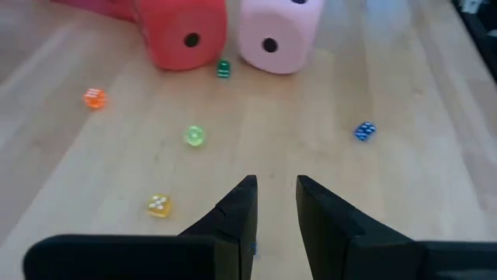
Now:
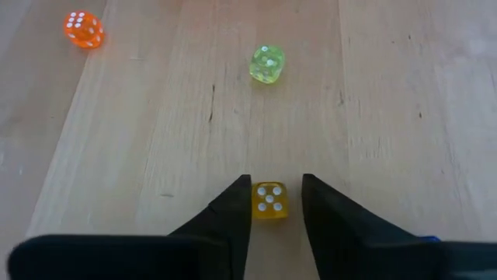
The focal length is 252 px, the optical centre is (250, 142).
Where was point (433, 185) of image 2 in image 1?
hidden
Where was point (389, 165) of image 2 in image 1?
hidden
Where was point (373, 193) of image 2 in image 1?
hidden
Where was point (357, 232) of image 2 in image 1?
on the gripper
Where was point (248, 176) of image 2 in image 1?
on the gripper
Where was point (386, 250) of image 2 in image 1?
on the gripper
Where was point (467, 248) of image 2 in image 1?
on the gripper
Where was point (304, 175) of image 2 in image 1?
on the gripper
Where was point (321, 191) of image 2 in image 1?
on the gripper
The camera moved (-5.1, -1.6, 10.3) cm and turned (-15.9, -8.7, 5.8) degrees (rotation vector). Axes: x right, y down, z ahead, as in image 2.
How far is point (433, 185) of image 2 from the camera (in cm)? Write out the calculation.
Same point in image 1: hidden, so can't triangulate
Estimated depth ≈ 10.7 cm
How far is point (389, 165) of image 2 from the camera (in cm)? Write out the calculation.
Same point in image 1: hidden, so can't triangulate
Estimated depth ≈ 11.0 cm
